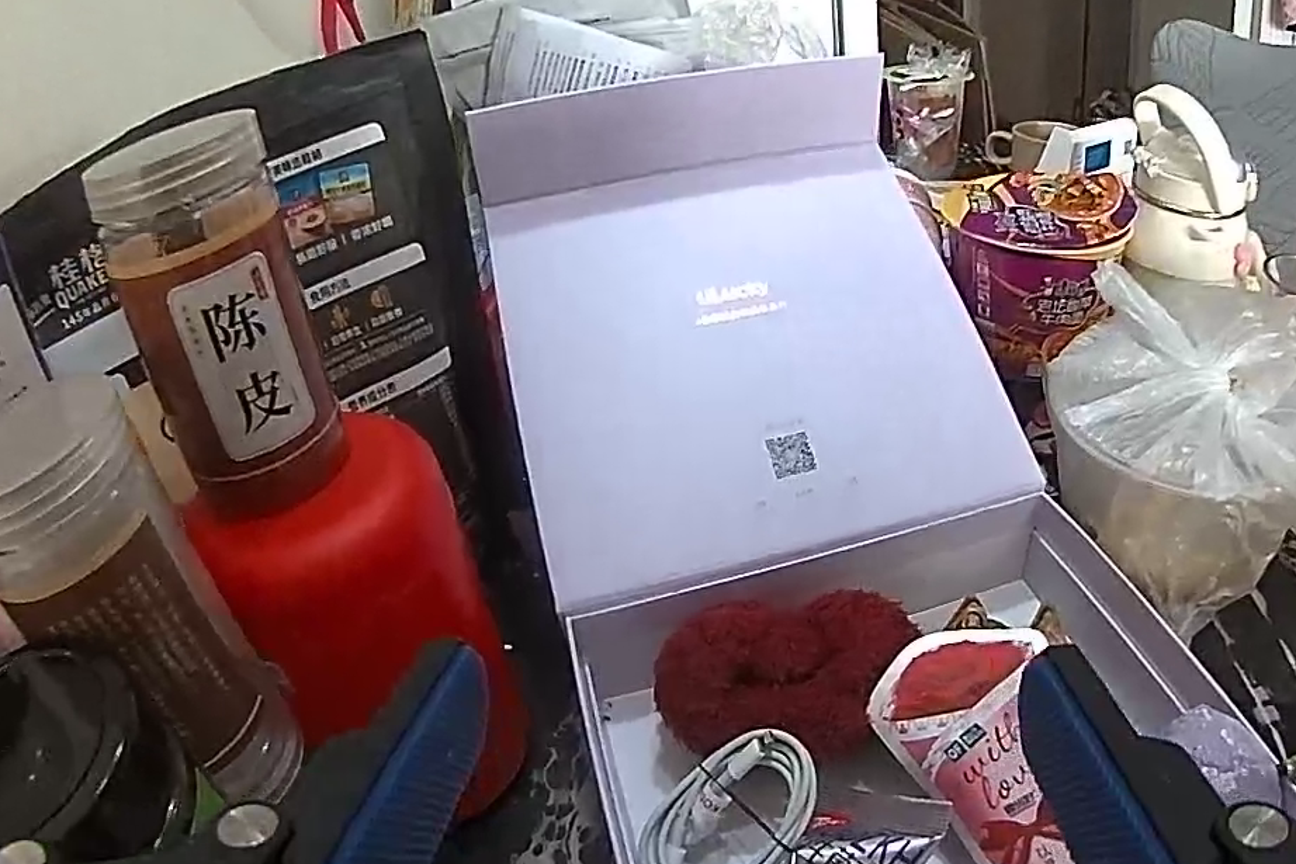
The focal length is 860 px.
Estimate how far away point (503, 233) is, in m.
0.422
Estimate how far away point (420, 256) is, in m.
0.340
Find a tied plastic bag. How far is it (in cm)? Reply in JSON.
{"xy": [1196, 437], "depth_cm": 34.4}
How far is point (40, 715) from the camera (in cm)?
13.7
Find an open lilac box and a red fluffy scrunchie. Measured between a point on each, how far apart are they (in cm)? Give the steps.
Open lilac box: pixel (595, 734), depth ≈ 29.5 cm
Red fluffy scrunchie: pixel (782, 665), depth ≈ 31.5 cm
Gap in the image plane ≈ 7.1 cm
Depth gap = 31.5 − 29.5 = 2.0 cm
Distance = √(gap in the image plane² + depth gap²) = √(7.1² + 2.0²) = 7.4 cm
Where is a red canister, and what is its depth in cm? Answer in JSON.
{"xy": [325, 593], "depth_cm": 23.9}
